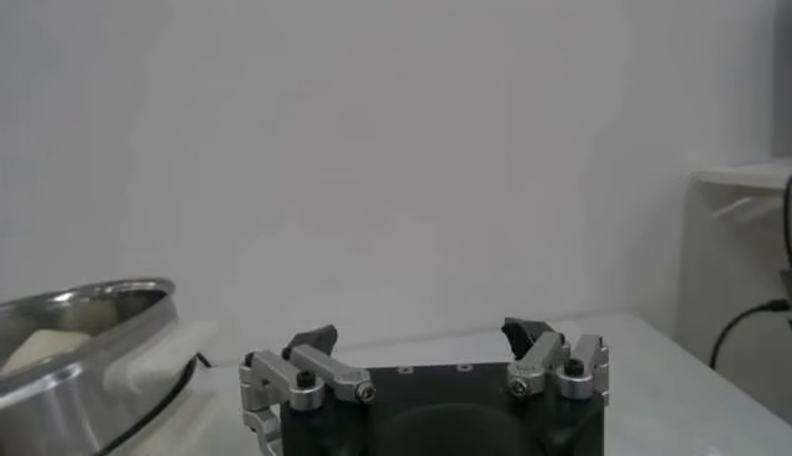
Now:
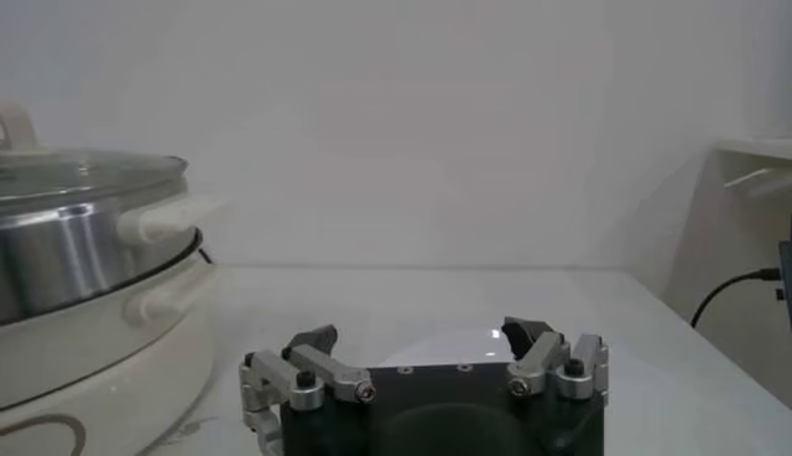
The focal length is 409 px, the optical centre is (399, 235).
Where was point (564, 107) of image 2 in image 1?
[542, 162]
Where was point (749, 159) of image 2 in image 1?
[731, 189]
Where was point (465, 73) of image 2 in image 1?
[441, 142]
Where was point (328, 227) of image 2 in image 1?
[323, 309]
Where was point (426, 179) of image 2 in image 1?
[416, 248]
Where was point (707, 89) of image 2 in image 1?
[676, 129]
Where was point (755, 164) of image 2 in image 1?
[737, 193]
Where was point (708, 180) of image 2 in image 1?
[695, 213]
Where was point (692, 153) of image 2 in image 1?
[674, 189]
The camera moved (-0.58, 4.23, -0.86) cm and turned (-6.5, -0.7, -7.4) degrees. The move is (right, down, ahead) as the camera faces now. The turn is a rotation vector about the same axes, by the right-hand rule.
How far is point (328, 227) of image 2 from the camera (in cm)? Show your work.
Match in image 1: (323, 309)
Lens distortion: small
Corrected for the turn = (323, 309) rotated by (6.5, 0.7, 7.4) degrees = (323, 252)
Disparity in y = 252 - 227 = 25 px
Pixels from centre = 252 - 235 = 17 px
Depth = (focal length * move down - pixels from centre * move ahead) / disparity = (409 * 4.23 - 17 * (-0.86)) / 25 = (1730.07 - (-14.62)) / 25 = 1744.69 / 25 = 69.8 cm
